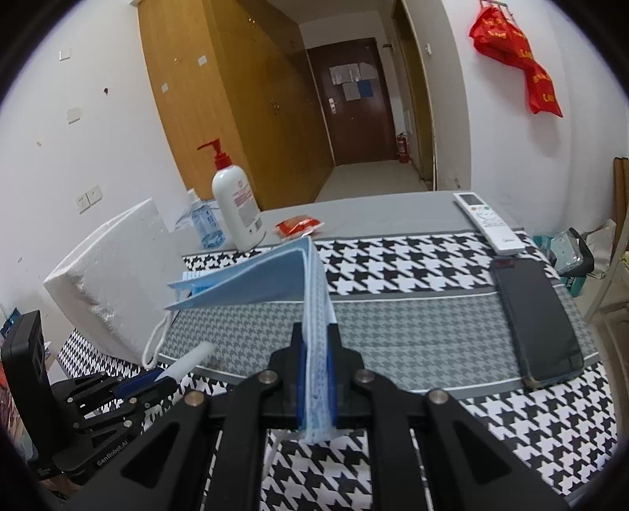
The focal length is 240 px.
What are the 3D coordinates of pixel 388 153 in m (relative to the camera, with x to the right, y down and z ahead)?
(1.148, -1.768, 3.315)

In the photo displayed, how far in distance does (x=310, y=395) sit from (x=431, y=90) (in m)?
1.98

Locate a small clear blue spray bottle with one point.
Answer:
(206, 224)

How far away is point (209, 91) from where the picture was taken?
1064mm

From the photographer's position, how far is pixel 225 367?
0.22 metres

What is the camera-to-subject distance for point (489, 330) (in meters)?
0.18

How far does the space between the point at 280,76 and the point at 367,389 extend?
2553mm

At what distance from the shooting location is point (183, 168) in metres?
1.44

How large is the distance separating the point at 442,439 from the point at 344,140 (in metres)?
3.89

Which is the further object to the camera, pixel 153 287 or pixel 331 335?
pixel 153 287

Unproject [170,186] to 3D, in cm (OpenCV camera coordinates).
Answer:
(-100.7, -56.3, 139.6)

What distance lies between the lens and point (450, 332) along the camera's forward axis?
0.19 metres

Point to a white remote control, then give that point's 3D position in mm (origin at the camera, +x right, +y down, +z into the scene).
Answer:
(490, 222), at (254, -65, 278)

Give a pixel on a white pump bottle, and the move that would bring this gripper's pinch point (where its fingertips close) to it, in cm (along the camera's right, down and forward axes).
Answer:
(236, 208), offset (-12.7, -13.1, 23.6)

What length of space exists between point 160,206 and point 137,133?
54.7cm

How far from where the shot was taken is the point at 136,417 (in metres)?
0.12

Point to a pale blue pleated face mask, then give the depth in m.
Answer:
[252, 287], 0.129 m

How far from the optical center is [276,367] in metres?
0.09

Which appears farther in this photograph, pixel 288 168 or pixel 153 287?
pixel 288 168

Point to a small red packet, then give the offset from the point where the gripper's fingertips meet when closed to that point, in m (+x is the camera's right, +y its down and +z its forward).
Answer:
(299, 227), offset (-0.026, -0.100, 0.249)

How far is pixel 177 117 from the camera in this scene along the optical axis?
1.19m

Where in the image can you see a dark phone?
[537, 318]
